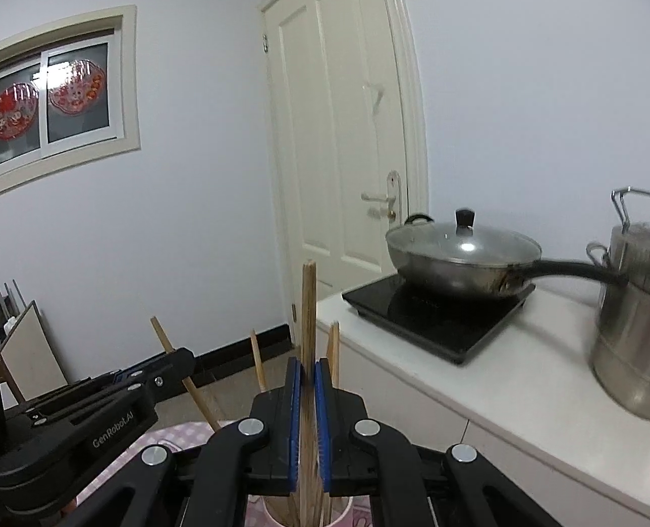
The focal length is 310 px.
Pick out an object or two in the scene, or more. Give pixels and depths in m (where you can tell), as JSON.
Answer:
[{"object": "white counter", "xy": [484, 390], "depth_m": 0.364}, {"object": "closed white door", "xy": [337, 138], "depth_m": 1.140}, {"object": "lidded wok", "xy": [464, 254]}, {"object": "black induction hob", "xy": [433, 314], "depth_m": 0.503}]

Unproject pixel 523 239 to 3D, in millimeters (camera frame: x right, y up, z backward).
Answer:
(413, 59, -555)

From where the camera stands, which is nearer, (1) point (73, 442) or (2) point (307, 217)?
(1) point (73, 442)

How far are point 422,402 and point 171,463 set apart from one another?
16.58 inches

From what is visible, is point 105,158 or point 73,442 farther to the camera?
point 105,158

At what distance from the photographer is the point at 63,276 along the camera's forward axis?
1094 mm

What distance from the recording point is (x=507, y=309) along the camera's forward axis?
0.49 m

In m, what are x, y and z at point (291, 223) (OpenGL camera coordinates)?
(-0.166, 0.202, -1.577)

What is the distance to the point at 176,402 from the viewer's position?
4.509ft

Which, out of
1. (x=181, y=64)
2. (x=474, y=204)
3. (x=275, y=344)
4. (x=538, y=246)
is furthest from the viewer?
(x=275, y=344)

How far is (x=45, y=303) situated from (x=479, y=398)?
5.555 ft

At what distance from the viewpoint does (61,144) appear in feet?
3.37

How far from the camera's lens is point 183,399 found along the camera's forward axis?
1396 millimetres

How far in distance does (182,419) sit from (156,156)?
1272 mm

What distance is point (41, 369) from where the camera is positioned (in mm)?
824

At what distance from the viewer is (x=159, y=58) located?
1.14 metres

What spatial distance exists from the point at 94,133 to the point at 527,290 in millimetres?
1773

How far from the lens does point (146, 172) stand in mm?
1260
